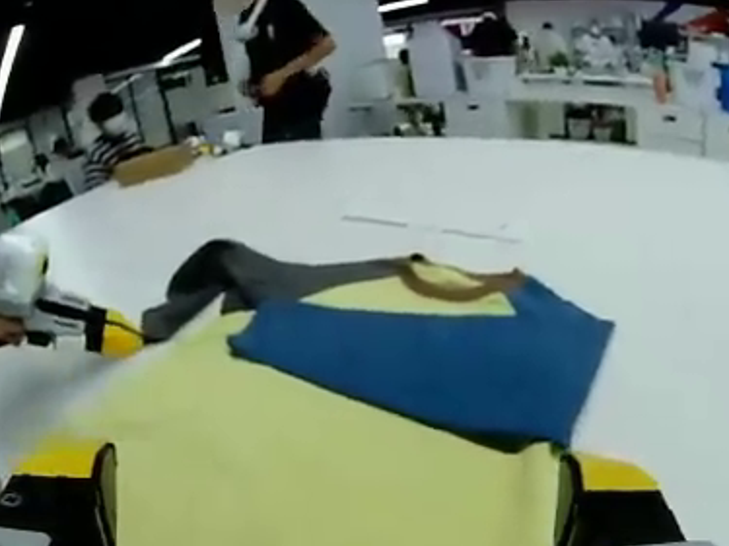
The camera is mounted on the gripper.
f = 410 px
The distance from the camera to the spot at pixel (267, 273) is 19.1 inches.
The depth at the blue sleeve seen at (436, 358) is 12.1 inches.
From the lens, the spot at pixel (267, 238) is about 24.2 inches away.
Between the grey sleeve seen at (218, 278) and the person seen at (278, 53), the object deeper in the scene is the person.
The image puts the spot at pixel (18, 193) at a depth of 134.7 inches.
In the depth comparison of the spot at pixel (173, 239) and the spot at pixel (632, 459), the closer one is the spot at pixel (632, 459).
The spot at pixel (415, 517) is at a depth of 7.8 inches.
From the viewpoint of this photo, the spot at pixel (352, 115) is 112.8 inches away.
